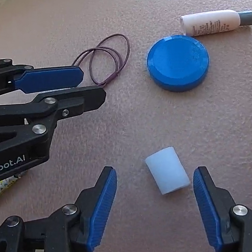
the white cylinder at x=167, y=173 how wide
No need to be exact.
2 centimetres
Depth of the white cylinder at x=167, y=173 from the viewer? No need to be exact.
13 centimetres
